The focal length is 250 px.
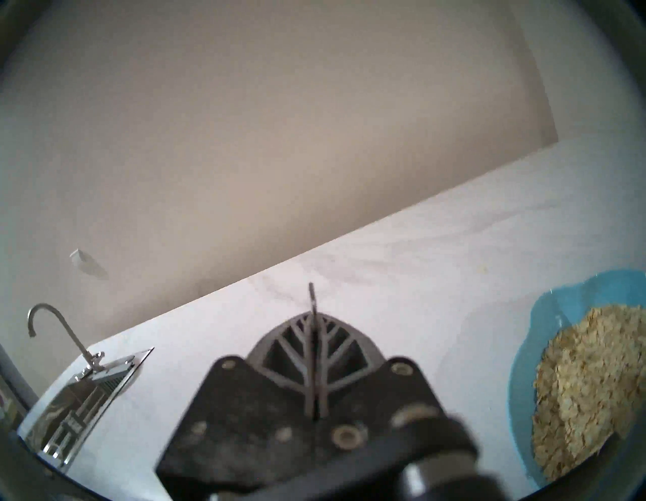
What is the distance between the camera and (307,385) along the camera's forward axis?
0.07 metres

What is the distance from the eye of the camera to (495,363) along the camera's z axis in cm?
22.3

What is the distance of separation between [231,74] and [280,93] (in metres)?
0.18

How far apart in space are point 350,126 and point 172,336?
0.89m

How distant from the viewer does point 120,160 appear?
32.91 inches

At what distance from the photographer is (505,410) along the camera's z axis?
177 mm

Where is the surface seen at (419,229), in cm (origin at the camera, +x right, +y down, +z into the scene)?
(24.7, -4.4, 59.6)

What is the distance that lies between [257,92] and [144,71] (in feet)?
1.45

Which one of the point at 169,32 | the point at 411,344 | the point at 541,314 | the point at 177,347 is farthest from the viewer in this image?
the point at 169,32

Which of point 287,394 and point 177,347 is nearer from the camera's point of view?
point 287,394

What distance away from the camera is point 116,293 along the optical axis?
103.3cm

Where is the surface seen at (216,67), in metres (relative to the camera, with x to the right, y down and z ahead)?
(-0.349, -0.615, 0.748)

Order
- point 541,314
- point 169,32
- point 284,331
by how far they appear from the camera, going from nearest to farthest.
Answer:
1. point 284,331
2. point 541,314
3. point 169,32

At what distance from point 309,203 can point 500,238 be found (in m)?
0.65

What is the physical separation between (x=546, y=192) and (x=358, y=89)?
0.65 metres

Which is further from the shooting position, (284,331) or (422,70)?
(422,70)

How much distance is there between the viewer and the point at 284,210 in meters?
0.93

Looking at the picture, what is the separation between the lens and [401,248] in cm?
54.9

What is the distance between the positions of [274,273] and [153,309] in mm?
712

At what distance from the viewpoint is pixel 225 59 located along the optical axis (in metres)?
0.74

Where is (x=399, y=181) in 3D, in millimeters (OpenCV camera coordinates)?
(299, -247, 902)

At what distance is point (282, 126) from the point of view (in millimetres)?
827

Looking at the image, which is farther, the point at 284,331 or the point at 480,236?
the point at 480,236
